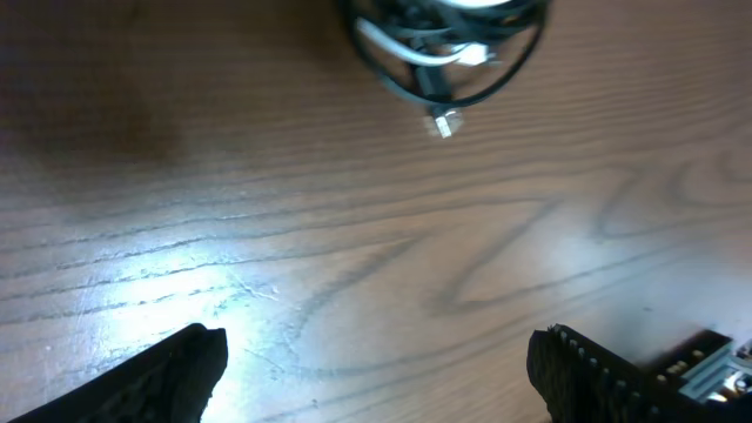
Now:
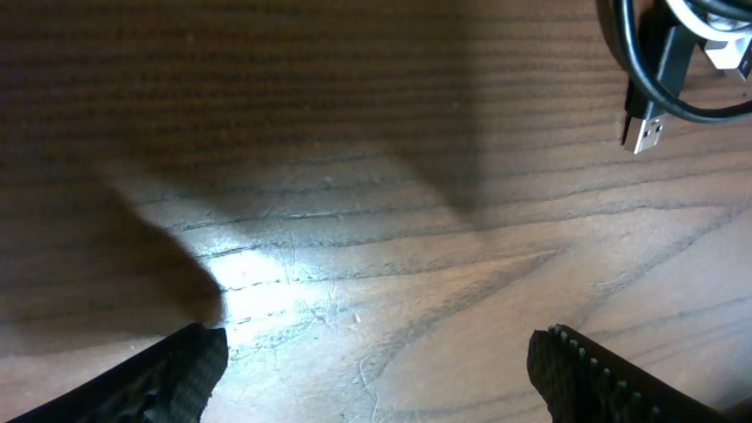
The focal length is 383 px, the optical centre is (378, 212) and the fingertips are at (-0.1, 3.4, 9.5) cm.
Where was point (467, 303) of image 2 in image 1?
[355, 279]
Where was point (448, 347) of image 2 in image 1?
[348, 313]
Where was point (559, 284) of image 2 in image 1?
[426, 264]
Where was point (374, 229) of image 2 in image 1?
[277, 225]
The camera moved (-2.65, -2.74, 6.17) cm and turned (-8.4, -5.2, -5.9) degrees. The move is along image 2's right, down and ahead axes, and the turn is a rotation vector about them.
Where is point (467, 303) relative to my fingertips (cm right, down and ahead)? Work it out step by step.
Match in image 1: (355, 279)
Lens distortion: small
With the camera's turn undone = (355, 279) rotated by (8.4, 5.2, 5.9) degrees = (386, 221)
Parallax in y = 221 - 303 = -82 px
Pixels from centre = 221 - 212 = 9 px
Depth = (focal length * move down - pixels from centre * move ahead) / parallax = (383 * (-2.74) - 9 * 6.17) / (-82) = (-1049.42 - 55.53) / (-82) = -1104.95 / (-82) = 13.5 cm
Right of the camera = (x - centre x) * depth / focal length = (467 - 378) * 13.5 / 383 = 3.1 cm
Down from the camera = (y - centre y) * depth / focal length = (303 - 212) * 13.5 / 383 = 3.2 cm
Offset = (right, down, depth) - fingertips = (3.1, 3.2, 13.5) - (-0.1, 3.4, 9.5) = (3.2, -0.2, 4.0) cm
Between the fingers? no
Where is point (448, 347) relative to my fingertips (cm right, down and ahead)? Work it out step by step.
Match in image 1: (348, 313)
Lens distortion: small
With the camera's turn undone = (348, 313) rotated by (8.4, 5.2, 5.9) degrees = (376, 253)
Parallax in y = 253 - 347 = -94 px
Pixels from centre = 253 - 212 = 41 px
Depth = (focal length * move down - pixels from centre * move ahead) / parallax = (383 * (-2.74) - 41 * 6.17) / (-94) = (-1049.42 - 252.97) / (-94) = -1302.39 / (-94) = 13.9 cm
Right of the camera = (x - centre x) * depth / focal length = (448 - 378) * 13.9 / 383 = 2.5 cm
Down from the camera = (y - centre y) * depth / focal length = (347 - 212) * 13.9 / 383 = 4.9 cm
Offset = (right, down, depth) - fingertips = (2.5, 4.9, 13.9) - (-0.1, 3.4, 9.5) = (2.6, 1.5, 4.4) cm
Between the fingers? no
